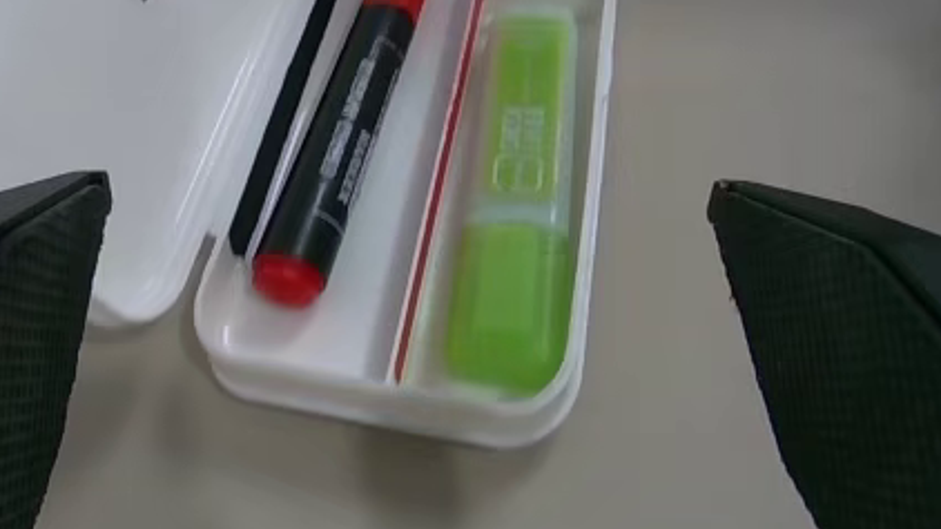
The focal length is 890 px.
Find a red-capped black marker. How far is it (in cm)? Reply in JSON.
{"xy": [302, 237], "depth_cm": 22.5}
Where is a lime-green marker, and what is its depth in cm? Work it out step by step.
Pixel: (511, 304)
Opposite edges: (472, 193), (569, 206)
Size in the image = √((569 - 472)² + (206 - 193)²) = 98 px
Real size ≈ 2.5 cm
Depth = focal length · real size / size in the image = 890 · 2.5 / 98 = 22.7 cm
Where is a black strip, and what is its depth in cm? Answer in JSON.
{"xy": [257, 186], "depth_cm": 24.9}
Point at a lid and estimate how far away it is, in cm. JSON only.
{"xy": [99, 12], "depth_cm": 21.5}
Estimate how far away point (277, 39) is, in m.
0.28
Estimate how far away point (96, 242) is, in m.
0.10
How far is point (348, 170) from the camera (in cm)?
23.8
